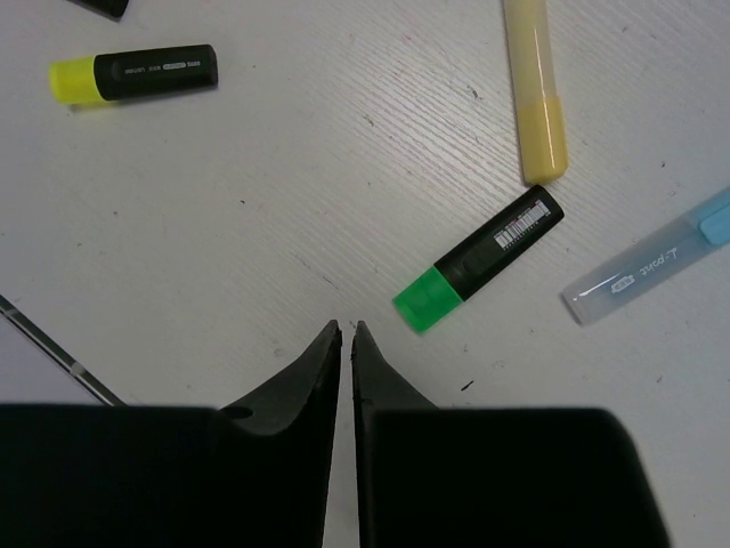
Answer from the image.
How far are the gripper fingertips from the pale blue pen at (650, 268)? 180 mm
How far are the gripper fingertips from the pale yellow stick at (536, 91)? 173 mm
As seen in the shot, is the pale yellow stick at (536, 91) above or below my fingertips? above
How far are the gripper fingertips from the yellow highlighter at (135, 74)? 229 mm
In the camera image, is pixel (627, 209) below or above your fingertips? above
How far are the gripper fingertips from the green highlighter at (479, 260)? 123 mm
